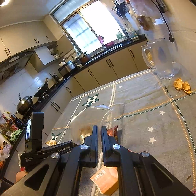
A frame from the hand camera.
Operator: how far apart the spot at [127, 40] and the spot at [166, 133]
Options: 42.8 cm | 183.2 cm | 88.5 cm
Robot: 183.2 cm
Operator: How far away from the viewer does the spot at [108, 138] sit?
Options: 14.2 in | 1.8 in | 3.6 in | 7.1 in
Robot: 3.6 in
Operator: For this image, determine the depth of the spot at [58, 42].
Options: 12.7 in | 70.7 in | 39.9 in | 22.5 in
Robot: 70.7 in
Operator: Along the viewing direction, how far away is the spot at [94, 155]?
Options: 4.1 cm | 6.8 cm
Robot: 6.8 cm
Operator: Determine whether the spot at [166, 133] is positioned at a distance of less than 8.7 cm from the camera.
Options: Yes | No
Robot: No
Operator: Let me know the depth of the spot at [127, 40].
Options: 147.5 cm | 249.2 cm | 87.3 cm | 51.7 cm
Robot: 147.5 cm
